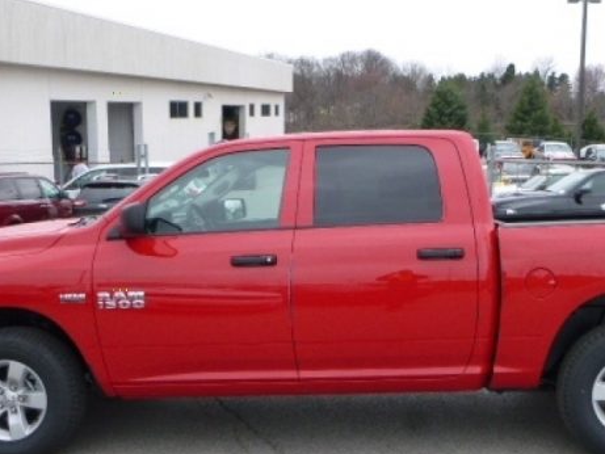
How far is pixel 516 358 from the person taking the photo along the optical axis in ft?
15.4

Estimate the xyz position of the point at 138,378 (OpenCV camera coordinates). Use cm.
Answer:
(-98, 91, 491)

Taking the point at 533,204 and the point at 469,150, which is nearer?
the point at 469,150

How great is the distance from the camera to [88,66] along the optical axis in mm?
28924

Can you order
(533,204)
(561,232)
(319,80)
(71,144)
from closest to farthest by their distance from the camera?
(561,232)
(533,204)
(71,144)
(319,80)

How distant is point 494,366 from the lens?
4738 millimetres

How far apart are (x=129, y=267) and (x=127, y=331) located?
0.38 m

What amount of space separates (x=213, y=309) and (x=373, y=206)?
1128 mm

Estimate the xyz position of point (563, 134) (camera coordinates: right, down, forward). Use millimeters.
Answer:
(20544, -7293, 61118)

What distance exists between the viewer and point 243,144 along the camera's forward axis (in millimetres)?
5052

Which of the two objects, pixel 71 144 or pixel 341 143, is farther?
pixel 71 144

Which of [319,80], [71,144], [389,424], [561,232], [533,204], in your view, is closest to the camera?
[561,232]

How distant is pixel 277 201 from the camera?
4.88 m

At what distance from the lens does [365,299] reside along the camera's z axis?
4652 mm

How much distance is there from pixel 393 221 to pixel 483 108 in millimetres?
74554

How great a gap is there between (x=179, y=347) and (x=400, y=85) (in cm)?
7150

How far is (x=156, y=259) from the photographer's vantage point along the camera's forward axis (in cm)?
480

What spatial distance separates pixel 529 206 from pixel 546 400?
9.59 m

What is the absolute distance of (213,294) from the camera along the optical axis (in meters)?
4.73

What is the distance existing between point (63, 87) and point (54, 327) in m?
24.5

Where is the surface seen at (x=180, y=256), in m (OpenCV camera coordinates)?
(-0.71, 0.17, 4.79)

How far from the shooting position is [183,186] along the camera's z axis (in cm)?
495

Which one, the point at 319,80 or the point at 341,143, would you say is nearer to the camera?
the point at 341,143
